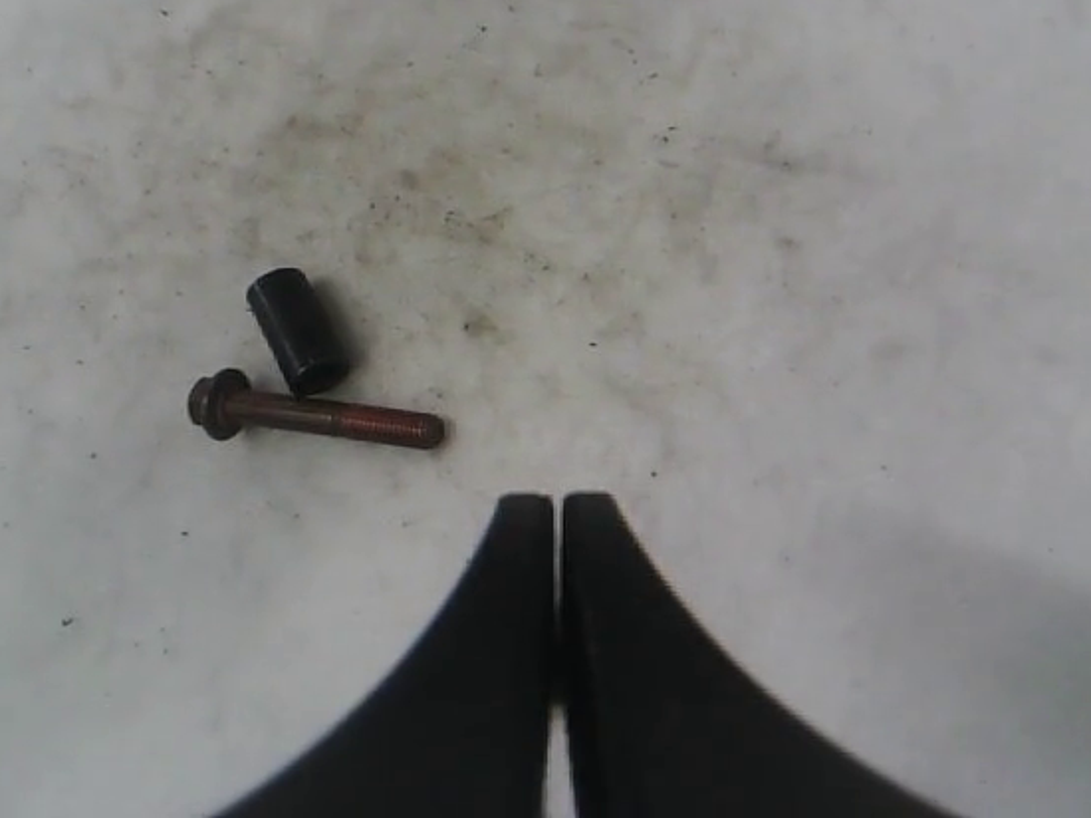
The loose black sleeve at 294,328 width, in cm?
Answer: 1.9 centimeters
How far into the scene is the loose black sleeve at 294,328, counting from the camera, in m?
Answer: 0.271 meters
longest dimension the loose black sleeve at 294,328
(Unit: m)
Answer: 0.038 meters
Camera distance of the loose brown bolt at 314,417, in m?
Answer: 0.266 meters
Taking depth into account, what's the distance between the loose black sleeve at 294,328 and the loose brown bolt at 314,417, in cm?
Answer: 2.6 centimeters
